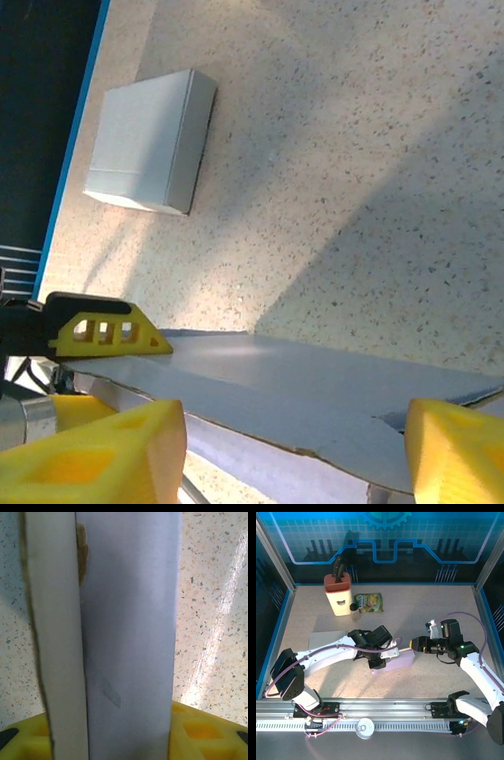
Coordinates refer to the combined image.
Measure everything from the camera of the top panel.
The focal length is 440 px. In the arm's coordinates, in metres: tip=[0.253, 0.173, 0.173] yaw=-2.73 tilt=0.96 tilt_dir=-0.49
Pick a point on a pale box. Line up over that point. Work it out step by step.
Pale box: pixel (147, 142)
Going straight down, the gripper lands at: (498, 390)
Offset right in the image ≈ -0.309 m
Offset up in the image ≈ 0.232 m
Image right, in the arm's axes = (cos(yaw), sin(yaw)) = (cos(-2.73), sin(-2.73)) = (-0.916, -0.400)
Image up, in the arm's axes = (-sin(yaw), cos(yaw)) = (0.400, -0.916)
Move = offset right * image right + offset up * image up = -0.309 * (-0.916, -0.400) + 0.232 * (0.400, -0.916) = (0.376, -0.089) m
Goal = tip + move = (0.253, 0.173) + (0.376, -0.089) = (0.629, 0.084) m
Distance to move = sqrt(0.376^2 + (-0.089)^2) = 0.386 m
Lined up already (within 0.02 m)? 0.386 >= 0.02, so no
